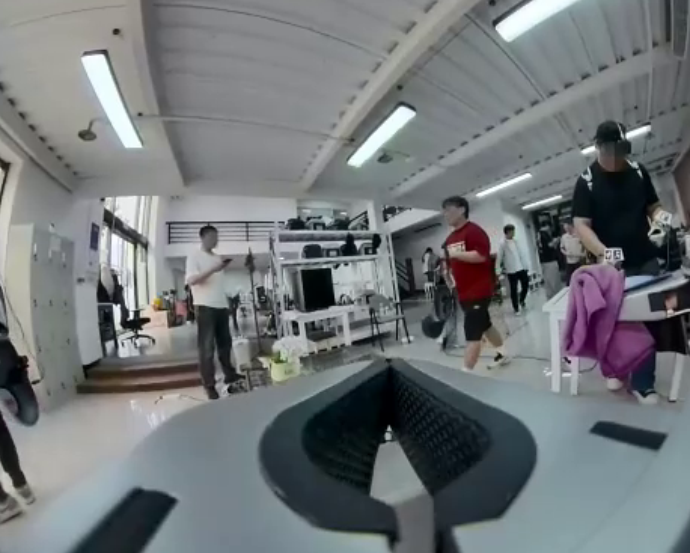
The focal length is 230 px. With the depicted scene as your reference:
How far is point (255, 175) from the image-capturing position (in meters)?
3.57

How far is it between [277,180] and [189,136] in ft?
5.66

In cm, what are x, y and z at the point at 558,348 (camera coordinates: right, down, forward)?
(108.4, 42.6, 87.1)

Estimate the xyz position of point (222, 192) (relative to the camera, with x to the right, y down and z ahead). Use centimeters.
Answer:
(-207.8, -133.2, 349.7)

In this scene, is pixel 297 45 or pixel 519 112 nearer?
pixel 297 45

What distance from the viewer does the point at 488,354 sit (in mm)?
2295

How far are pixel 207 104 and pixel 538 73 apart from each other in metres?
3.57

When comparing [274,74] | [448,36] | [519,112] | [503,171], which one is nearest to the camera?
[448,36]

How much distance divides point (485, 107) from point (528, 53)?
35.75 inches

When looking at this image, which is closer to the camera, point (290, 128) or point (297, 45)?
point (297, 45)

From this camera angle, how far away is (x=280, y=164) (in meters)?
3.34

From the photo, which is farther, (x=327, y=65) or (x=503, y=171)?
(x=503, y=171)

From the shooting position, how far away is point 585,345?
0.16 meters

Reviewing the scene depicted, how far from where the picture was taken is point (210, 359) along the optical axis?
234.3 cm

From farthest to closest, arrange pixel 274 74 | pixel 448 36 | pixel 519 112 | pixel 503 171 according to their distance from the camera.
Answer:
pixel 503 171 > pixel 519 112 > pixel 274 74 > pixel 448 36

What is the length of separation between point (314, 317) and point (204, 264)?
135.1 cm

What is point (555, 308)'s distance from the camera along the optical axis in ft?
2.73

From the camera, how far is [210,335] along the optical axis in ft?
7.86

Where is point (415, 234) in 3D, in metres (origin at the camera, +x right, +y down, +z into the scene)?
(1.915, -1.149, 5.972)

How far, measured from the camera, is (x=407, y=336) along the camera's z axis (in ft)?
11.60

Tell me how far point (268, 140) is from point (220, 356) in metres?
2.75

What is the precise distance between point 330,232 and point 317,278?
1144 mm

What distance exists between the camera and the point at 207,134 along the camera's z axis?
2.34 meters
